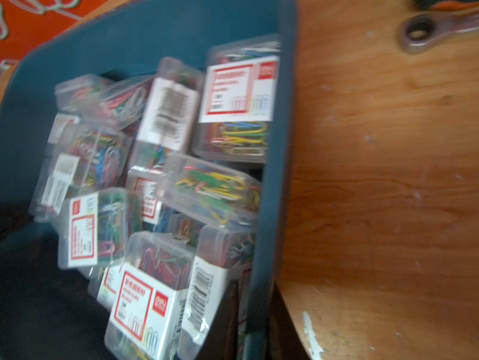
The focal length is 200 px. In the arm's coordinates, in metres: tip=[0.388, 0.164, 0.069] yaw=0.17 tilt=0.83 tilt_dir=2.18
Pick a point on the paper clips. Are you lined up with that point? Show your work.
Paper clips: at (157, 155)
Going straight down, the gripper lands at: (285, 272)
Error right in the picture ≈ -0.083 m
Error up in the picture ≈ 0.078 m
Picture right, in the arm's axes = (cos(yaw), sin(yaw)) = (cos(0.17), sin(0.17)) = (0.986, 0.169)
Picture up, in the arm's axes = (-sin(yaw), cos(yaw)) = (-0.169, 0.986)
Move = error right * picture right + error up * picture up = -0.083 * (0.986, 0.169) + 0.078 * (-0.169, 0.986) = (-0.095, 0.063) m
Target = tip + move = (0.388, 0.164) + (-0.095, 0.063) = (0.293, 0.227) m
Distance to move = sqrt((-0.095)^2 + 0.063^2) = 0.114 m
Lined up (within 0.02 m)? 0.114 >= 0.02, so no
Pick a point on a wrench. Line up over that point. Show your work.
Wrench: at (452, 25)
Going straight down, the gripper lands at: (285, 272)
Error right in the picture ≈ 0.114 m
Error up in the picture ≈ 0.141 m
Picture right, in the arm's axes = (cos(yaw), sin(yaw)) = (cos(0.17), sin(0.17)) = (0.986, 0.169)
Picture up, in the arm's axes = (-sin(yaw), cos(yaw)) = (-0.169, 0.986)
Move = error right * picture right + error up * picture up = 0.114 * (0.986, 0.169) + 0.141 * (-0.169, 0.986) = (0.089, 0.158) m
Target = tip + move = (0.388, 0.164) + (0.089, 0.158) = (0.477, 0.322) m
Distance to move = sqrt(0.089^2 + 0.158^2) = 0.181 m
Lined up before moving (within 0.02 m)? 0.181 >= 0.02, so no
